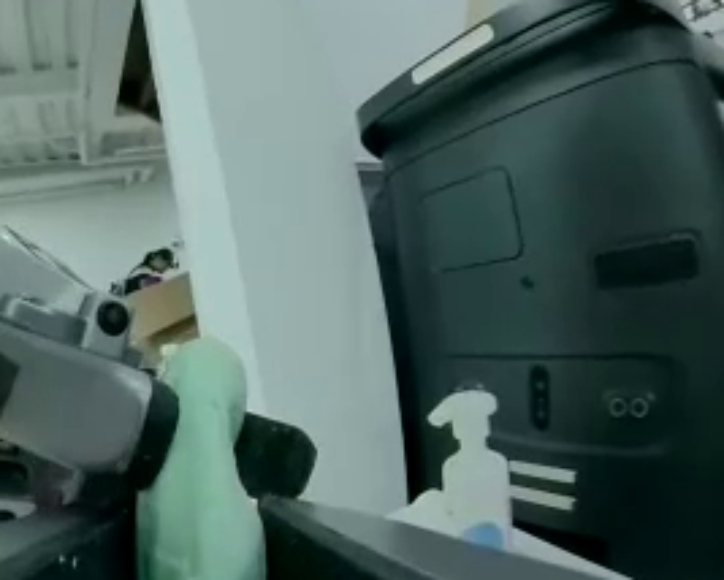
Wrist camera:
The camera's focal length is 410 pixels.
Measured in 3D, the distance from the spot at column 17, row 191 to the spot at column 12, row 163 is twenty-seven centimetres.
From where the picture was taken, the spot at column 492, row 177 is about fifty-eight centimetres away.
The Euclidean distance from the spot at column 540, row 101 to the spot at column 521, row 150 measures seven centimetres.
The spot at column 521, row 150 and the spot at column 12, row 163 differ in depth, and the closer of them is the spot at column 521, row 150.
Comparing how far the spot at column 540, row 101 and the spot at column 364, row 239 are from the camera, the nearer is the spot at column 540, row 101.
For the spot at column 17, row 191 versus the spot at column 188, row 226, the deeper object is the spot at column 17, row 191.
